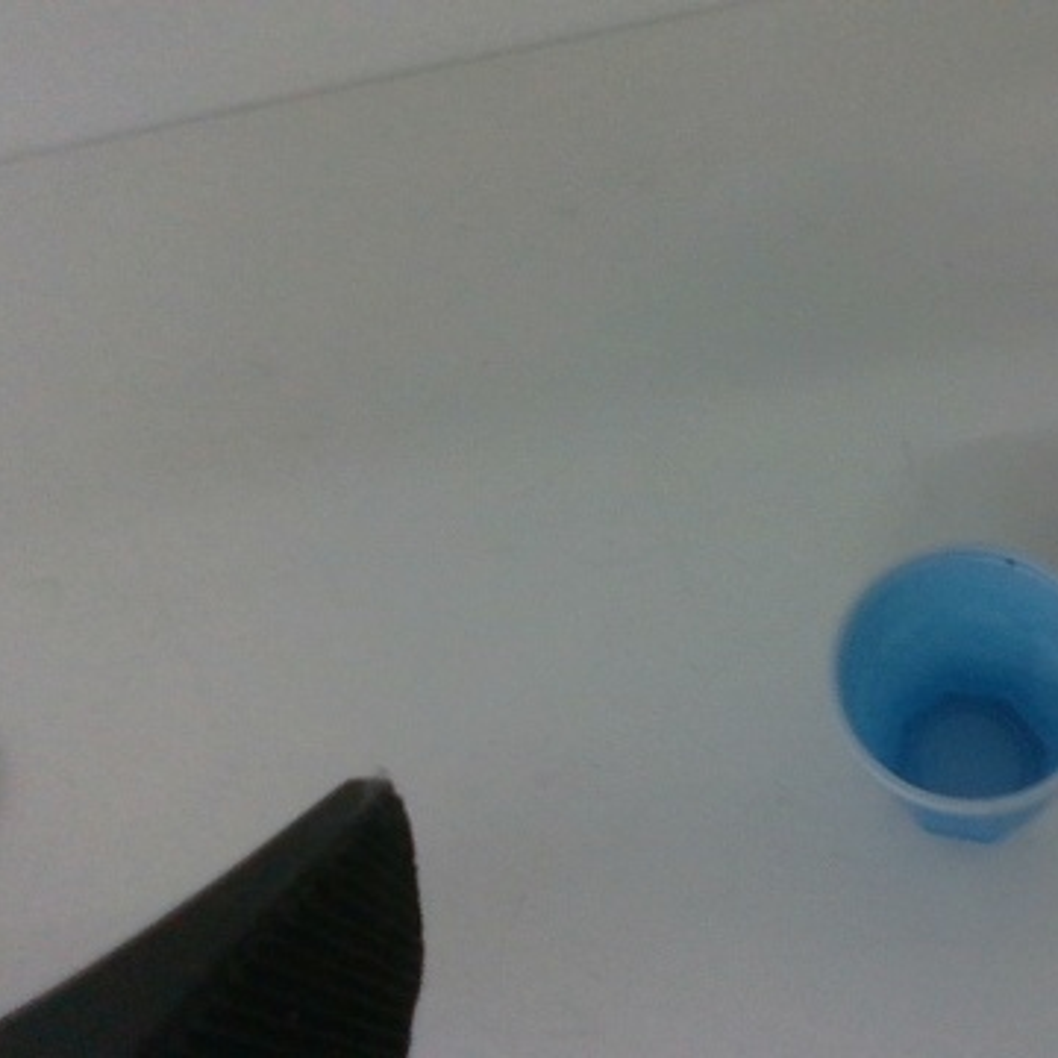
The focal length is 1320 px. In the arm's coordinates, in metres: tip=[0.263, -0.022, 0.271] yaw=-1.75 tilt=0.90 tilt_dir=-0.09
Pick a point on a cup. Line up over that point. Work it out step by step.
Cup: at (971, 697)
Where the gripper would land: below the picture
Offset right in the picture ≈ 0.033 m
Offset up in the picture ≈ 0.133 m
Picture right, in the arm's axes = (cos(yaw), sin(yaw)) = (cos(-1.75), sin(-1.75)) = (-0.178, -0.984)
Picture up, in the arm's axes = (-sin(yaw), cos(yaw)) = (0.984, -0.178)
Move = offset right × picture right + offset up × picture up = 0.033 × (-0.178, -0.984) + 0.133 × (0.984, -0.178) = (0.125, -0.056) m
Target = tip + move = (0.263, -0.022) + (0.125, -0.056) = (0.388, -0.078) m
Length of the move = √(0.125² + (-0.056)²) = 0.137 m
Lined up before the move (within 0.02 m)? 0.137 ≥ 0.02, so no
